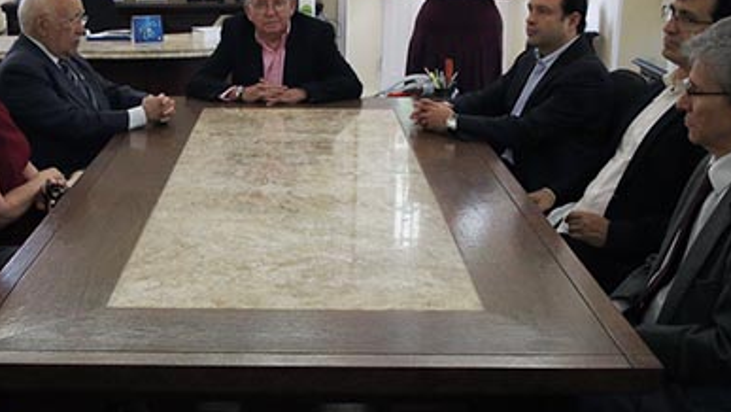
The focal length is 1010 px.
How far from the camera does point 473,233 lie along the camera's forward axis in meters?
2.07

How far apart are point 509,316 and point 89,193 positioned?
1128mm

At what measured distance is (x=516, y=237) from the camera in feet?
6.71

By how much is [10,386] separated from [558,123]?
6.52 feet

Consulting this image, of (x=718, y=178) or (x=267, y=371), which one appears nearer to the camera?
(x=267, y=371)

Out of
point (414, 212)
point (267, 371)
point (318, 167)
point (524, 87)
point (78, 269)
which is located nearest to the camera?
point (267, 371)

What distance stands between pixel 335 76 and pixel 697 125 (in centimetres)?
194

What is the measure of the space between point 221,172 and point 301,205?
372mm

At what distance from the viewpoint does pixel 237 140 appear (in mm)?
2925

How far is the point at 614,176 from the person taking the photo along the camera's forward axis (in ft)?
8.89

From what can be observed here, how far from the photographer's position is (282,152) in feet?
9.10

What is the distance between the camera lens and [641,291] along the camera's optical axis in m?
2.18

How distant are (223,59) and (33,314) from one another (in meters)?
2.29

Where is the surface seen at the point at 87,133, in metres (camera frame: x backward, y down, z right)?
(-2.99, -0.22, -0.83)

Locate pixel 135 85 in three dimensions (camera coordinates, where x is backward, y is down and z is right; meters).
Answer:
(-4.90, -0.58, -1.13)

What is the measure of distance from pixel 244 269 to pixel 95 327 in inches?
13.7

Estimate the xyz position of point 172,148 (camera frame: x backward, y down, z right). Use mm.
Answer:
(-2811, -161, -542)

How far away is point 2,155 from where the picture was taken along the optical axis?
2550 mm

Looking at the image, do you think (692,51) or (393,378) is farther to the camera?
(692,51)

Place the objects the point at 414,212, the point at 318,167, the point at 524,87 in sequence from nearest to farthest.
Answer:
the point at 414,212
the point at 318,167
the point at 524,87

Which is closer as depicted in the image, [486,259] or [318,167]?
[486,259]

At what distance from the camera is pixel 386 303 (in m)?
1.65

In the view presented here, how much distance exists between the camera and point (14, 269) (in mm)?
1760
